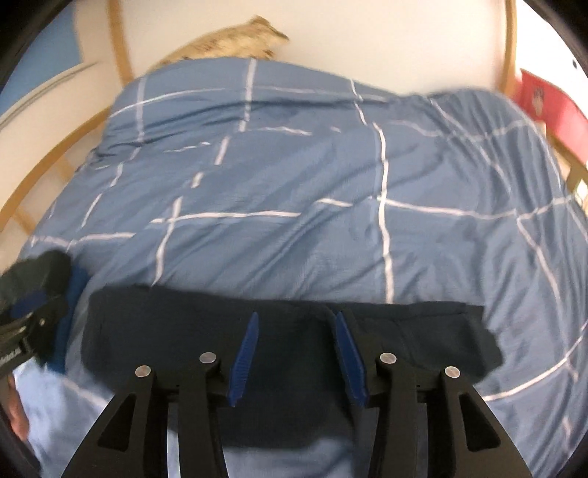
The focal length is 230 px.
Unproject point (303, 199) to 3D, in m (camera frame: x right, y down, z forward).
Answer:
(0.010, -0.076, 0.315)

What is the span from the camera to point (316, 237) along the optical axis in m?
0.280

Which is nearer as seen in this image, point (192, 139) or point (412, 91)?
point (192, 139)

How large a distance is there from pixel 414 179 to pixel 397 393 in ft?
1.193

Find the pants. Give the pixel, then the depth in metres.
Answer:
(165, 323), 0.222 metres

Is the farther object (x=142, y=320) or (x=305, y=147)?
(x=305, y=147)

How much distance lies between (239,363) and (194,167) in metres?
0.396

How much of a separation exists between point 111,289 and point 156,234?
111mm

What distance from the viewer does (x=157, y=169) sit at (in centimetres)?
40.1

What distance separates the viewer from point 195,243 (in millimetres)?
290

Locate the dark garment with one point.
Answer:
[36, 272]

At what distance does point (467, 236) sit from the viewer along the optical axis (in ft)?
0.892

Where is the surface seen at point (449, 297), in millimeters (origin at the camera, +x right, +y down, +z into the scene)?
(186, 54, 228)

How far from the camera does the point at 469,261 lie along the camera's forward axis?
0.816ft

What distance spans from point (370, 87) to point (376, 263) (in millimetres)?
713

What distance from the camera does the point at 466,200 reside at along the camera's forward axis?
1.024 feet

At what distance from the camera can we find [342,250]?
10.79 inches

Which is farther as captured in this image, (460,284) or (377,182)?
(377,182)

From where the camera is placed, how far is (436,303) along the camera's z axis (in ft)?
0.688
